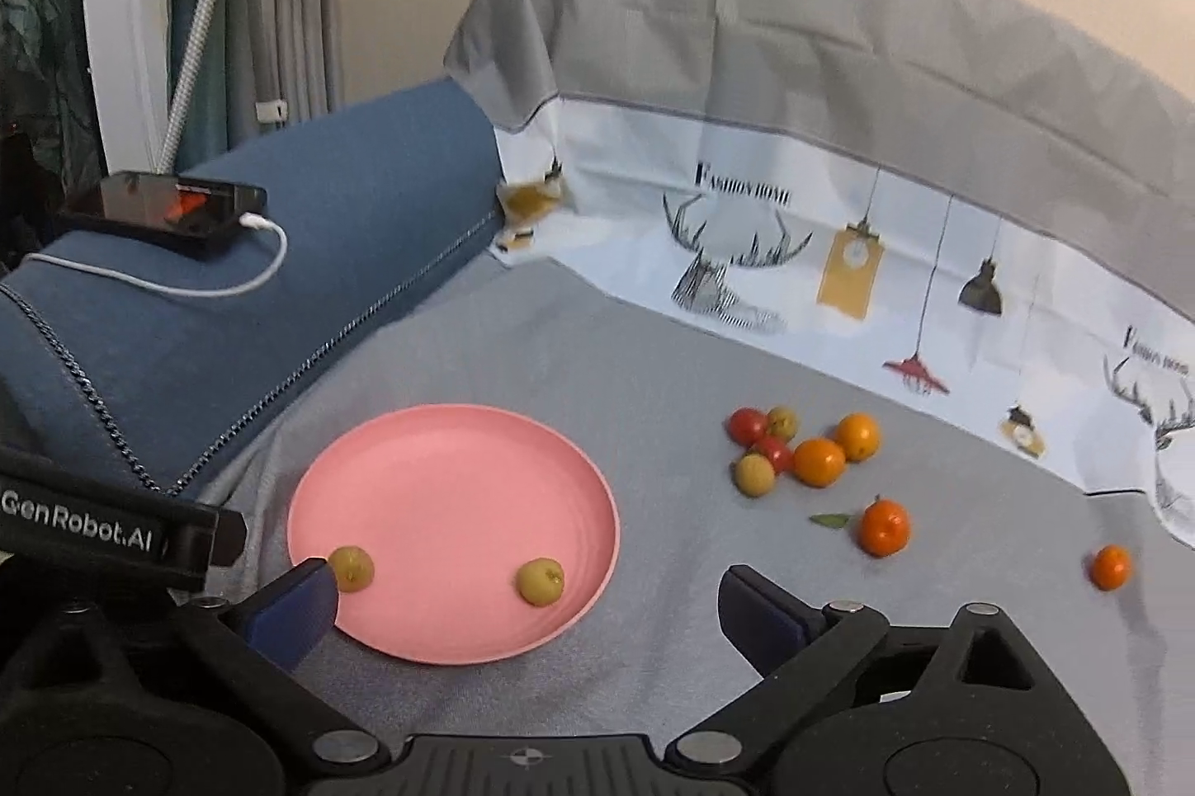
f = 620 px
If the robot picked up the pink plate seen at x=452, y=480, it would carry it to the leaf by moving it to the right in the frame.
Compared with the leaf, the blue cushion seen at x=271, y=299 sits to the left in the photo.
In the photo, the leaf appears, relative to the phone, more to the right.
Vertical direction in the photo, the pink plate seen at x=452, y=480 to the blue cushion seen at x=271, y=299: up.
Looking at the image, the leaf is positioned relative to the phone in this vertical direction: down.
